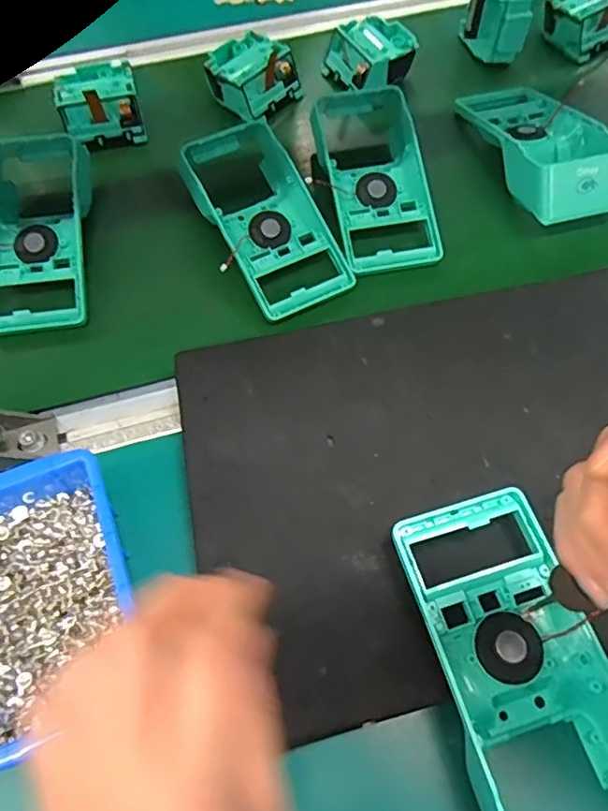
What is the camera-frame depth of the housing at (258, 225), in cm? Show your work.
Edges: (216, 132), (311, 306)
Physical size across the line of sight: about 16.7 cm
Apparent size = sqrt((311 - 216)^2 + (306 - 132)^2) = 198 px
Focal length: about 580 px
Distance = focal length * physical size / apparent size = 580 * 16.7 / 198 = 48.9 cm
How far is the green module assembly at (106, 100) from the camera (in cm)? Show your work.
Edges: (53, 103), (139, 104)
Physical size across the line of sight: about 8.1 cm
Apparent size = sqrt((139 - 53)^2 + (104 - 103)^2) = 86 px
Distance = focal length * physical size / apparent size = 580 * 8.1 / 86 = 54.6 cm
